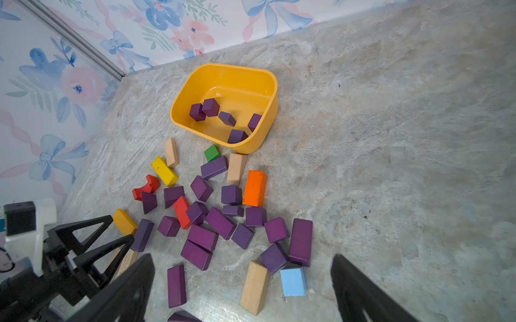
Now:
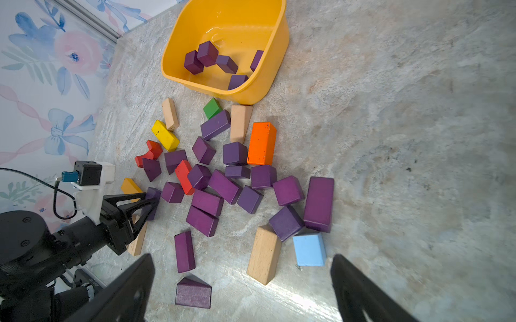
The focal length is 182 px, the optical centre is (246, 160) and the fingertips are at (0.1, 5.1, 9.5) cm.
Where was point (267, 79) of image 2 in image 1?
[261, 136]
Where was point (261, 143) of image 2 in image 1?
[255, 188]
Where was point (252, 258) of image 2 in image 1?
[244, 290]
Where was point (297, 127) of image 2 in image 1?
[283, 177]
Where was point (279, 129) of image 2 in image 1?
[269, 177]
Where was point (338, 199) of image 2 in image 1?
[316, 238]
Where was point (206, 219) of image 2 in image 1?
[202, 253]
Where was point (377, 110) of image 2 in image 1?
[342, 170]
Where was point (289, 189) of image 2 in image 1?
[277, 228]
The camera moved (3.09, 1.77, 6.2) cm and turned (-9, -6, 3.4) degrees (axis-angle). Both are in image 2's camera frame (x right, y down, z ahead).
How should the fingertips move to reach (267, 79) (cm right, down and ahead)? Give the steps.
Same point in image 1: (261, 136)
Lens distortion: small, but non-square pixels can throw off triangulation
Depth by eye ≈ 29.0 cm
Right of the camera ≈ 3.3 cm
Down from the camera ≈ -12.1 cm
Offset = (right, down, depth) - fingertips = (3.3, -12.1, 29.0) - (0.1, 5.1, 9.5) = (3.2, -17.2, 19.5) cm
Would the fingertips close on that exact spot? no
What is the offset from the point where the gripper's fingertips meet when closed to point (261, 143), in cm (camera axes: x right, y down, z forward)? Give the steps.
Same point in image 1: (255, 188)
Lens distortion: small, but non-square pixels can throw off triangulation
Depth by eye ≈ 28.3 cm
Right of the camera = (x - centre x) × depth / focal length = (261 - 246) × 28.3 / 182 = 2.3 cm
Down from the camera = (y - centre y) × depth / focal length = (143 - 160) × 28.3 / 182 = -2.6 cm
Offset = (right, down, depth) - fingertips = (2.3, -2.6, 28.3) - (0.1, 5.1, 9.5) = (2.2, -7.7, 18.8) cm
Would the fingertips close on that exact spot? no
